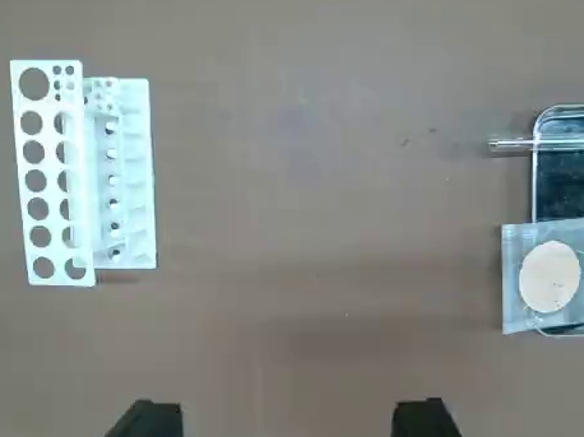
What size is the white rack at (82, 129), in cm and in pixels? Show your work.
Physical size ≈ 22.0 cm
Edge pixels: (78, 61), (89, 286)
Apparent size = √((89 − 78)² + (286 − 61)²) = 225 px
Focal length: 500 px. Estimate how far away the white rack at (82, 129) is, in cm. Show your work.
Distance = focal length × physical size / apparent size = 500 × 22.0 / 225 = 48.9 cm
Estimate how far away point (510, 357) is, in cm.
60.0
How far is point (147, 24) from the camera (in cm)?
54.8
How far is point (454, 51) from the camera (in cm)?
54.2
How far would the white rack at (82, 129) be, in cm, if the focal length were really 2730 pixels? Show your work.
Distance = focal length × physical size / apparent size = 2730 × 22.0 / 225 = 266.9 cm
